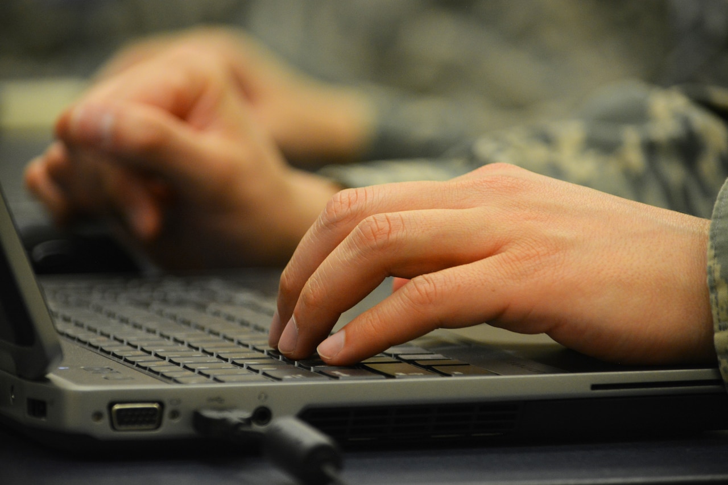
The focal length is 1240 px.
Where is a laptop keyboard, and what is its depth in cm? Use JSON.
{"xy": [210, 332], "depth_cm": 46.5}
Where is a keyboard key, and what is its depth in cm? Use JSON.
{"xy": [400, 370], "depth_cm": 38.9}
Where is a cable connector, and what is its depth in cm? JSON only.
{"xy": [226, 425], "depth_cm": 34.9}
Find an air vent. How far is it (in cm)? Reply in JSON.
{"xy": [415, 421], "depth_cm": 37.4}
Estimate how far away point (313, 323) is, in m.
0.404
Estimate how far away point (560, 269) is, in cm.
40.2
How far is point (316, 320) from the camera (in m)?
0.404
